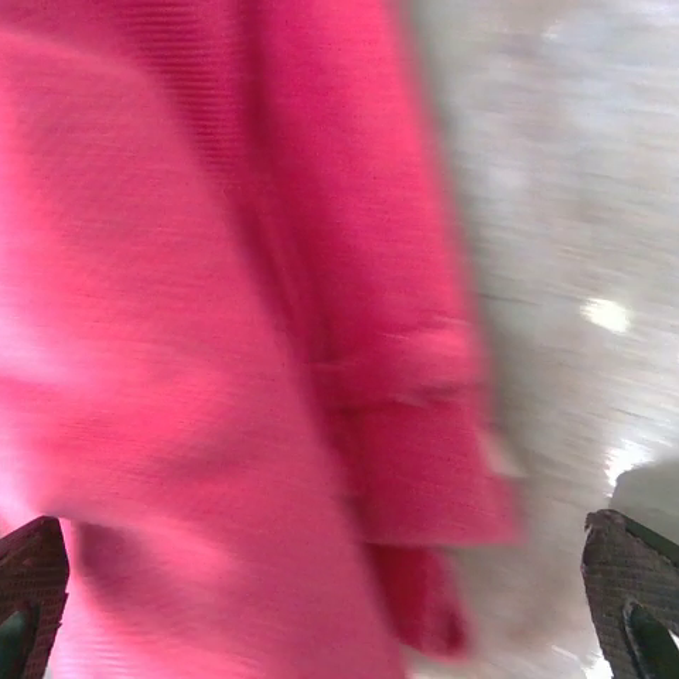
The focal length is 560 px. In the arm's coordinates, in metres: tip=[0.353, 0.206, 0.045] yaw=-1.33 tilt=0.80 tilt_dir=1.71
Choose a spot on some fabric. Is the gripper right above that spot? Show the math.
Fabric: pixel (212, 360)
Going straight down, the gripper lands at: (351, 526)
Gap right in the picture ~ -0.016 m
Gap up in the picture ~ 0.033 m
Picture right, in the arm's axes = (cos(yaw), sin(yaw)) = (cos(-1.33), sin(-1.33)) = (0.238, -0.971)
Picture up, in the arm's axes = (-sin(yaw), cos(yaw)) = (0.971, 0.238)
Move = gap right * picture right + gap up * picture up = -0.016 * (0.238, -0.971) + 0.033 * (0.971, 0.238) = (0.028, 0.023) m
Goal = tip + move = (0.353, 0.206) + (0.028, 0.023) = (0.381, 0.229) m
Length of the move = sqrt(0.028**2 + 0.023**2) = 0.036 m
Lined up (within 0.02 m)? 0.036 >= 0.02, so no
